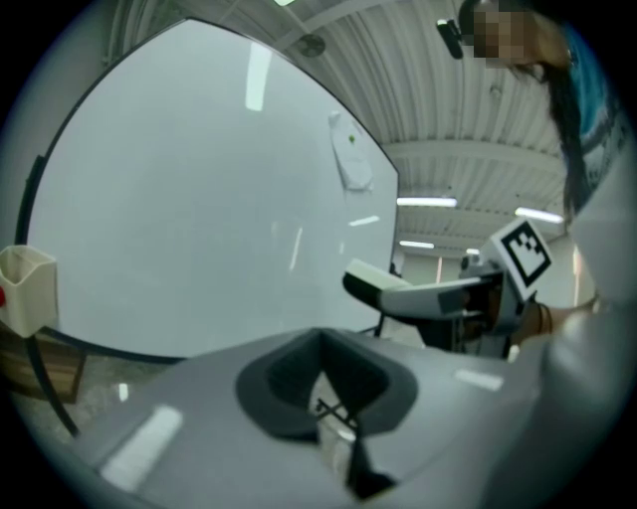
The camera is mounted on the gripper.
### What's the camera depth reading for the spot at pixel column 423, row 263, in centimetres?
Close to 511.3 cm.

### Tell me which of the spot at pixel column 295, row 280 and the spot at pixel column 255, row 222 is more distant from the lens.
I think the spot at pixel column 295, row 280.

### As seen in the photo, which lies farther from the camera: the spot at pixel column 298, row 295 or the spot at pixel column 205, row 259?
It would be the spot at pixel column 298, row 295.

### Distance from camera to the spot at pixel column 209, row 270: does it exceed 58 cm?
no

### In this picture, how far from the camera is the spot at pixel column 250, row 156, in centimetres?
27.2 cm, roughly.

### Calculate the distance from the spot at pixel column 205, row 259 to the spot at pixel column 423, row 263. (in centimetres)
My estimate is 641.9 cm.

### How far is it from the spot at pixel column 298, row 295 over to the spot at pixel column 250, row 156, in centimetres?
Close to 34.7 cm.

